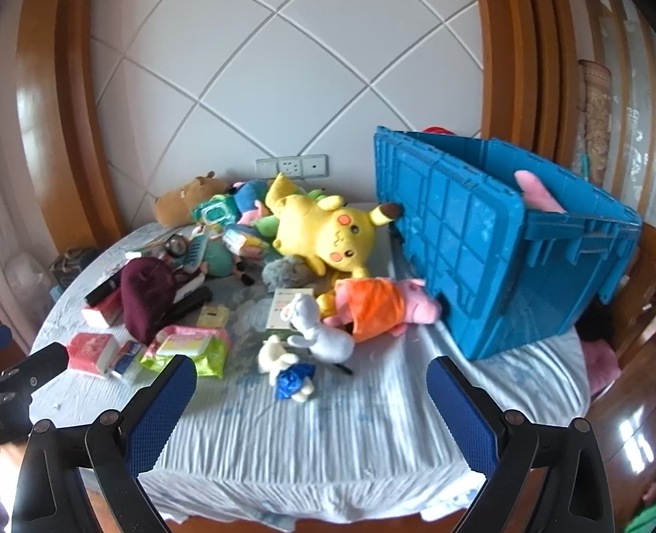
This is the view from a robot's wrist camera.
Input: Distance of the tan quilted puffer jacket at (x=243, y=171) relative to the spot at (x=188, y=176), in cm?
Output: tan quilted puffer jacket not visible
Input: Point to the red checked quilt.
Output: no red checked quilt in view
